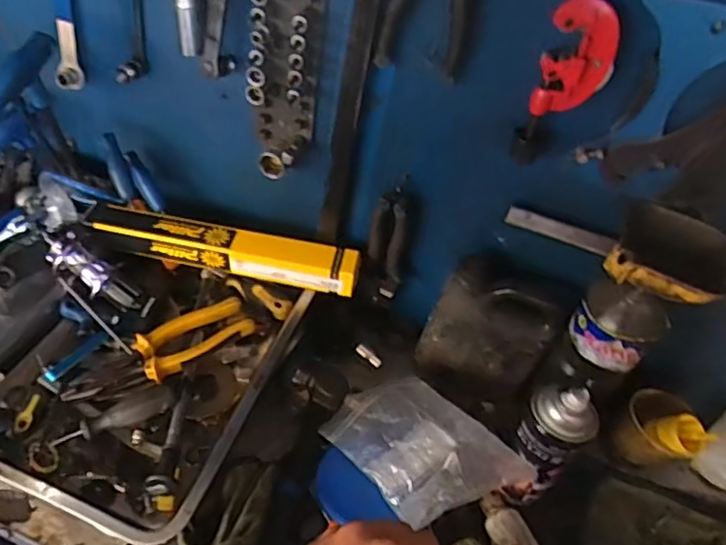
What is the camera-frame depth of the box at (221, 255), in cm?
75.0
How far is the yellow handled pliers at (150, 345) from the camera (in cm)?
65.6
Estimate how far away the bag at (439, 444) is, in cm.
63.9
